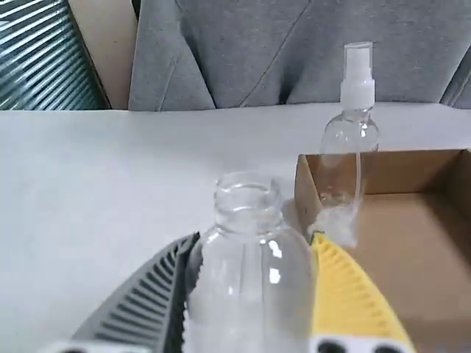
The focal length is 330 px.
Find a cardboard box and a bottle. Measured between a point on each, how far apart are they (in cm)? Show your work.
Cardboard box: pixel (413, 250), depth ≈ 27.0 cm
Bottle: pixel (350, 139), depth ≈ 24.7 cm
Difference across the image ≈ 10.5 cm
Depth difference = 27.0 - 24.7 = 2.3 cm
Distance = √(difference across the image² + depth difference²) = √(10.5² + 2.3²) = 10.7 cm
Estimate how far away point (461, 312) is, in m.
0.230
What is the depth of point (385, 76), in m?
0.426
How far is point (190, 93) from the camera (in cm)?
46.3
